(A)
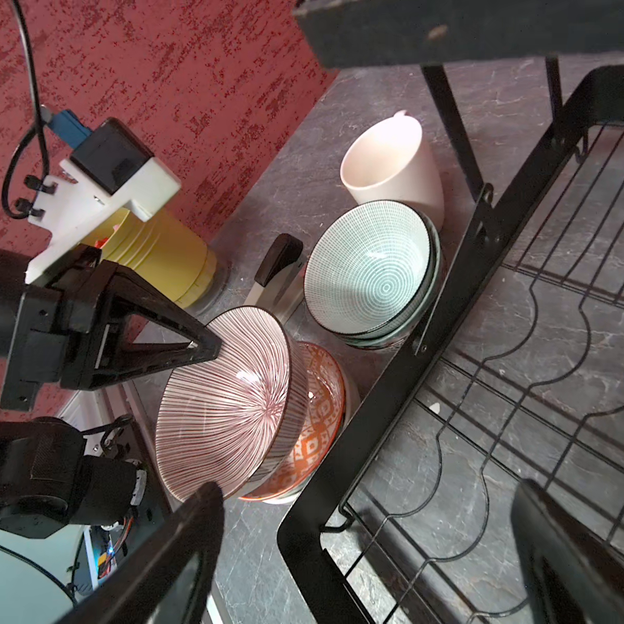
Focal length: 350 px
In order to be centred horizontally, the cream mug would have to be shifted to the left.
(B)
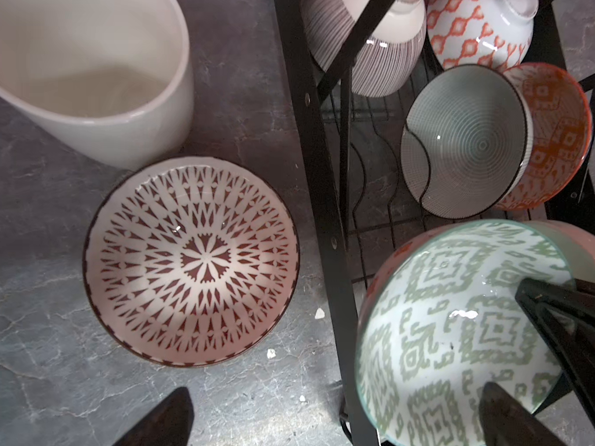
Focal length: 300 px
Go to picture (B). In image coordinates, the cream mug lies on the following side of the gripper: left.
